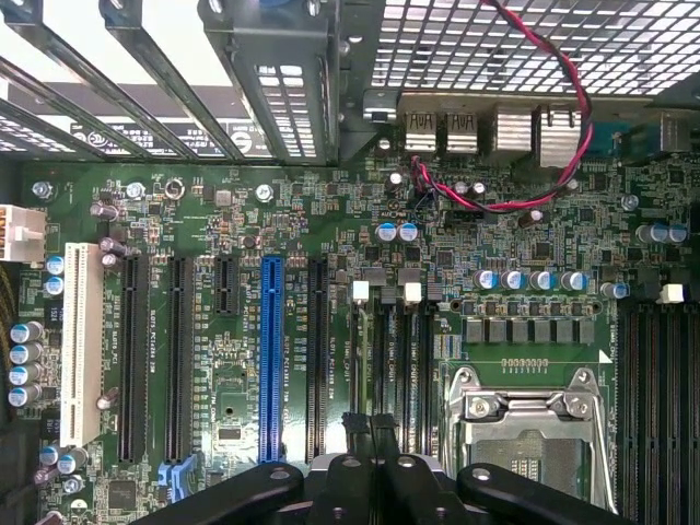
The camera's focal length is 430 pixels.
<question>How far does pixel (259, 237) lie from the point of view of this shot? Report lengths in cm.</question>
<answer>20.0 cm.</answer>
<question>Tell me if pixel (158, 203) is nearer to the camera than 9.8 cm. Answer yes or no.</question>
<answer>No.</answer>
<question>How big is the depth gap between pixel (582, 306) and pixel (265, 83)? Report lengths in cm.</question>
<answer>8.8 cm.</answer>
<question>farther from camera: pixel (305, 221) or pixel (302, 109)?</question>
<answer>Pixel (305, 221).</answer>
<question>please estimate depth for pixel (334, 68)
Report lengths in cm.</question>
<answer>10.9 cm.</answer>
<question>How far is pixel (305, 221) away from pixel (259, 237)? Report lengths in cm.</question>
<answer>2.3 cm.</answer>
